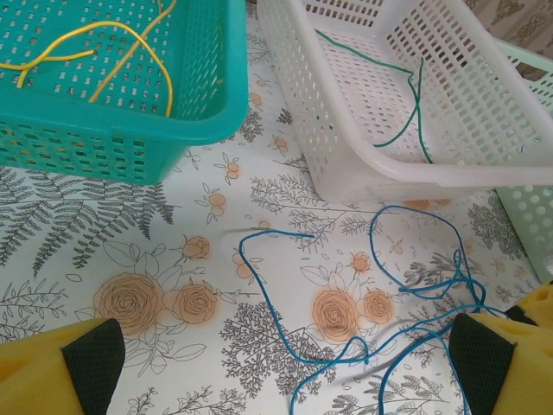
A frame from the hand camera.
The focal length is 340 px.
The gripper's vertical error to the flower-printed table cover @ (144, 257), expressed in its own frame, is 5.6 cm down.
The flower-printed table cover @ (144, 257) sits 16.1 cm from the gripper's fingertips.
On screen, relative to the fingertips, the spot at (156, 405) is lower.
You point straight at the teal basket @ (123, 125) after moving 7.0 cm to the left and 4.0 cm up.
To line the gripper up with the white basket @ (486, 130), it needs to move 22.6 cm to the right.
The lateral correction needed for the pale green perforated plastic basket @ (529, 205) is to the right.
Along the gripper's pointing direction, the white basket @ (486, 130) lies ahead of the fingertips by 30.1 cm.
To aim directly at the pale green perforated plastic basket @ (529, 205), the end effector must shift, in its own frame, down.
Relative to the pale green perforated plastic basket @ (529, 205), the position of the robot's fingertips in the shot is lower.
